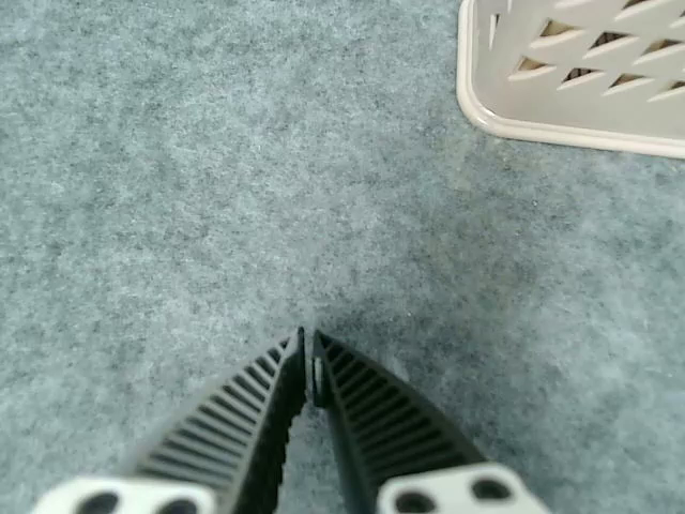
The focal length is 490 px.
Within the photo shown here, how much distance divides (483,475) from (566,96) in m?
0.132

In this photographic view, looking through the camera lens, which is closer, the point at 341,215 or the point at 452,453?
the point at 452,453

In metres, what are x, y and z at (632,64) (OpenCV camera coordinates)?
(0.091, -0.056, 0.148)

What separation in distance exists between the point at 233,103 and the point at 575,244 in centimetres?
12.4

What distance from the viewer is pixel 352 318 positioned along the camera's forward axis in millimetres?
154

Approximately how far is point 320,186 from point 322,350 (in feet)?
0.194

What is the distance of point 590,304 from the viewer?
6.28 inches

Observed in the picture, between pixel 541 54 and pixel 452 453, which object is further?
pixel 541 54

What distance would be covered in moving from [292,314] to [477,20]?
0.121m

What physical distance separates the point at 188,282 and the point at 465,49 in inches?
4.89

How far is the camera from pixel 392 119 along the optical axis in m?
0.170

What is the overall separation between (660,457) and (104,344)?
6.91 inches

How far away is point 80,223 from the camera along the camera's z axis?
152 mm

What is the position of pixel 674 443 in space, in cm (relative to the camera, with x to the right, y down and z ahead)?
(10.8, 6.1, 15.3)

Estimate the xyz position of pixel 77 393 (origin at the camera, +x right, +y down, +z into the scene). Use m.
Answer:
(-0.077, 0.043, 0.149)

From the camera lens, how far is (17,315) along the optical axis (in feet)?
0.477

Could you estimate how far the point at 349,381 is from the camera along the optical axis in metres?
0.113

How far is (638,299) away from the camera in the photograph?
161mm

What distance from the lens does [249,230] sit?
0.518 ft

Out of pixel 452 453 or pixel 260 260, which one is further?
pixel 260 260

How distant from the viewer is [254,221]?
159mm
